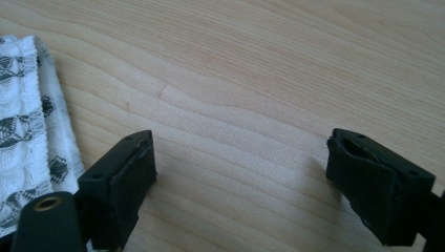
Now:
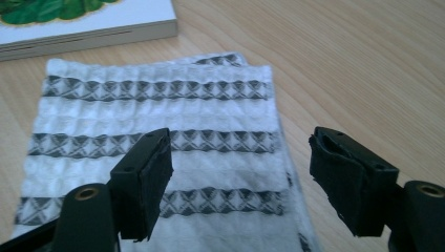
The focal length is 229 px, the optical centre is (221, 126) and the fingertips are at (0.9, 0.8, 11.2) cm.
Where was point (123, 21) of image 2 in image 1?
out of view
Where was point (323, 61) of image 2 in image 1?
[137, 16]
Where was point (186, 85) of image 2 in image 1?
out of view
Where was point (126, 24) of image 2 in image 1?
out of view
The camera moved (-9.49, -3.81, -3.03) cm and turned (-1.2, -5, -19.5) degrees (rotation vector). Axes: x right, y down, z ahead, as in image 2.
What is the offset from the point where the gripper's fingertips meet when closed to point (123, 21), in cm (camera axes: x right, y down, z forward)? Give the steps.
In image 1: out of view, so can't triangulate
Depth by eye ~ 17.2 cm
Right of the camera ~ -7.5 cm
Down from the camera ~ -8.0 cm
Offset = (right, down, depth) - fingertips = (-7.5, -8.0, 17.2) - (0.9, 0.8, 11.2) = (-8.4, -8.8, 6.0) cm
Would closing now pinch that exact spot? no
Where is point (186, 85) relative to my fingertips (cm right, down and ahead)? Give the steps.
In image 1: out of view, so can't triangulate
Depth by eye ~ 15.9 cm
Right of the camera = (x - centre x) * depth / focal length = (186 - 221) * 15.9 / 229 = -2.4 cm
Down from the camera = (y - centre y) * depth / focal length = (85 - 126) * 15.9 / 229 = -2.8 cm
Offset = (right, down, depth) - fingertips = (-2.4, -2.8, 15.9) - (0.9, 0.8, 11.2) = (-3.3, -3.6, 4.7) cm
Would closing now pinch that exact spot? no
